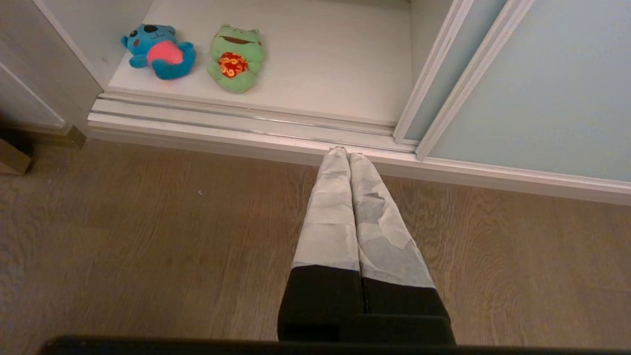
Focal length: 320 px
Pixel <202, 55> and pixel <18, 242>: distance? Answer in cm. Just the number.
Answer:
57.6
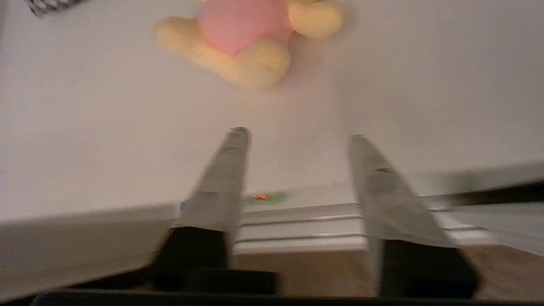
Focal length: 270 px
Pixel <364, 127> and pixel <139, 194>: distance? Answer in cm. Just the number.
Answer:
23.1
